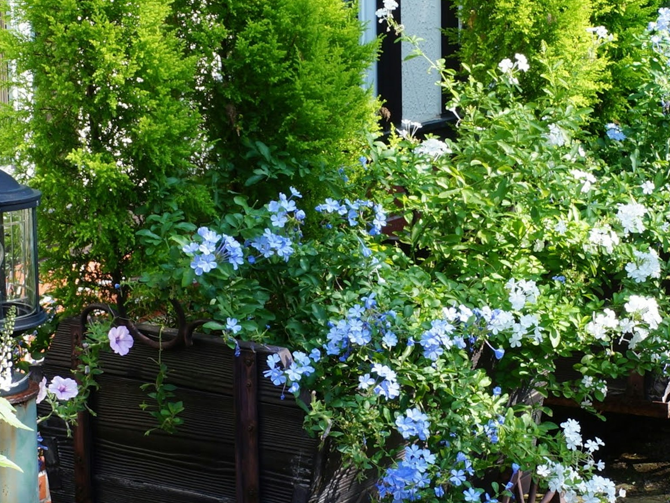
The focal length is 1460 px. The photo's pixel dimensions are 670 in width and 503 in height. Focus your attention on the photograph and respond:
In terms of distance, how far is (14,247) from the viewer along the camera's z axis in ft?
9.69

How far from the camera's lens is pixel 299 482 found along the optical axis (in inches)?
129

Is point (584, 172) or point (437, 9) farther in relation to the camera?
point (437, 9)

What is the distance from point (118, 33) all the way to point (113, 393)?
0.88m

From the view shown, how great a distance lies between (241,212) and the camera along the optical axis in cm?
383

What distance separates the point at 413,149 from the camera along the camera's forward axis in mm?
4311

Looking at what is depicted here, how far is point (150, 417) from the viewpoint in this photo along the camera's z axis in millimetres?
3435

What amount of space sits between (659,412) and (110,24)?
7.39ft

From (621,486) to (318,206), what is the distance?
1530 mm

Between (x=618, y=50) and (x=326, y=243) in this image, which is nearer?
(x=326, y=243)

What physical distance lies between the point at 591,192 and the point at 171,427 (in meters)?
1.55

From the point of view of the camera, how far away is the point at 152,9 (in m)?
3.63

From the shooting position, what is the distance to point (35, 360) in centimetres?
357

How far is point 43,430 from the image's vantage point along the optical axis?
11.8 ft

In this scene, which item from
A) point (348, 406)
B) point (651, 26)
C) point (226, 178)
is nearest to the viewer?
point (348, 406)

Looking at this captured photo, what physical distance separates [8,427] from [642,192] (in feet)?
7.80

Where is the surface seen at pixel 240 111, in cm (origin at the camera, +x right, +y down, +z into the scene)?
(-26, -39, 403)

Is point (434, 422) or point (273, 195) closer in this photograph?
point (434, 422)

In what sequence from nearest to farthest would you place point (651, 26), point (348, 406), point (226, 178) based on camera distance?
point (348, 406)
point (226, 178)
point (651, 26)

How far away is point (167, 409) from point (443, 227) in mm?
1104

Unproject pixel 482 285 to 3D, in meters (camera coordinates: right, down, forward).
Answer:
(0.38, 0.09, 3.77)

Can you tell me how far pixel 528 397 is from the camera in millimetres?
3975

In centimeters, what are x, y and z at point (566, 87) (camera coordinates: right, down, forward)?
(79, -56, 498)
